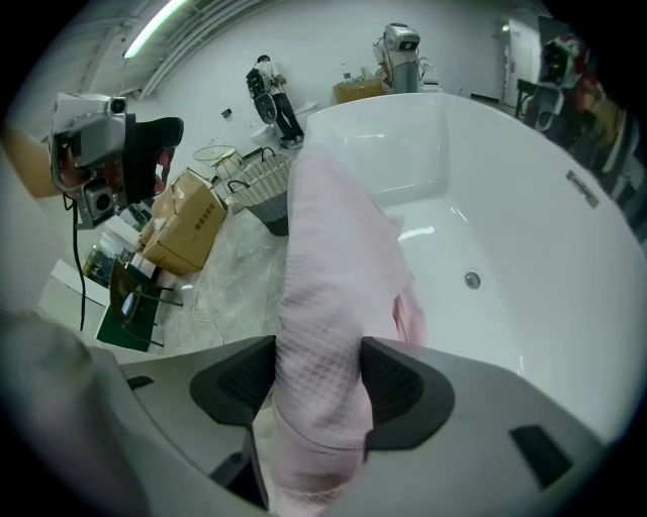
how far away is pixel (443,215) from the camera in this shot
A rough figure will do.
About 0.58 m

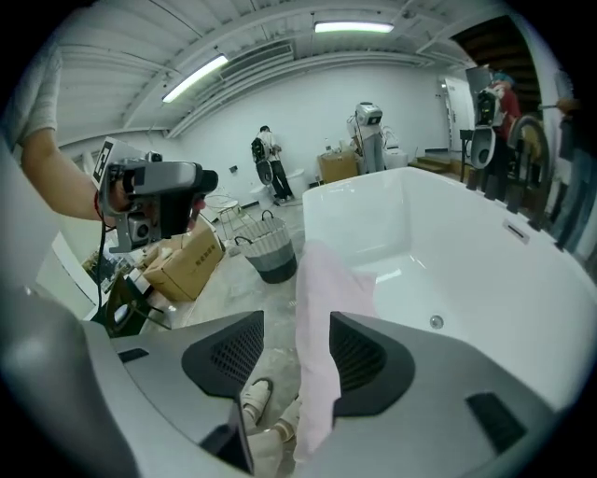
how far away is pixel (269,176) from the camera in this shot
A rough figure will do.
About 2.45 m

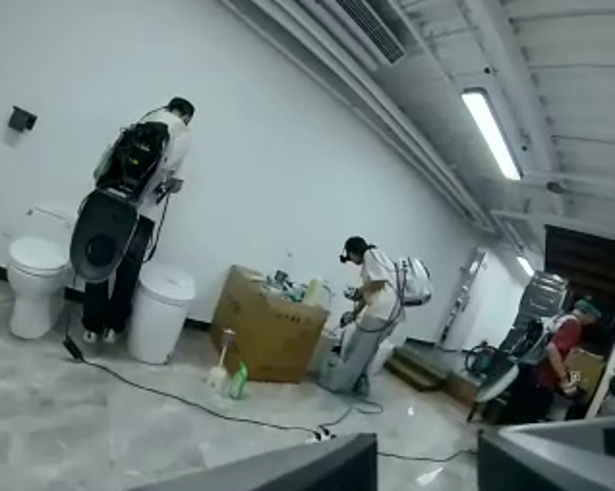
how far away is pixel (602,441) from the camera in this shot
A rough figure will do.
About 0.08 m

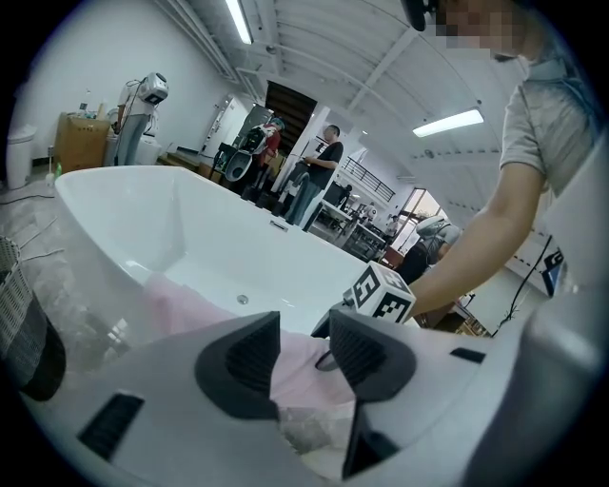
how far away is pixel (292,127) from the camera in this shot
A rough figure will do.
About 3.48 m

